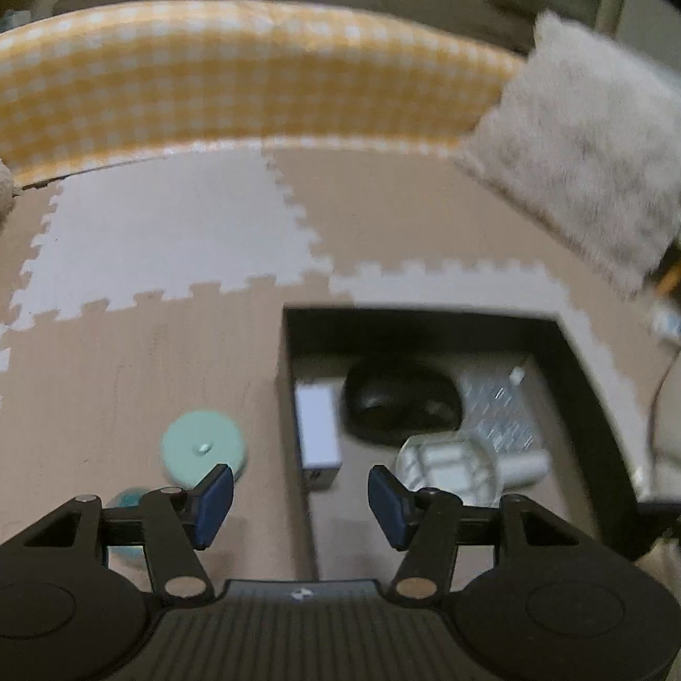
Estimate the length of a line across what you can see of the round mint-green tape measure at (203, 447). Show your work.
Actual size ≈ 4.9 cm
Edge pixels: (161, 456), (243, 439)
Size in the image = √((243 - 161)² + (456 - 439)²) = 84 px
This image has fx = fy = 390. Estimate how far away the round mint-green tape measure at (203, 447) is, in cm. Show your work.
Depth = focal length × actual size / size in the image = 390 × 4.9 / 84 = 22.8 cm
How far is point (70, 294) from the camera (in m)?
0.29
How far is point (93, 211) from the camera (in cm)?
36.6
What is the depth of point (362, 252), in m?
0.36
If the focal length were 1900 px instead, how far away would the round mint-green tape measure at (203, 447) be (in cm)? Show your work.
Depth = focal length × actual size / size in the image = 1900 × 4.9 / 84 = 110.8 cm
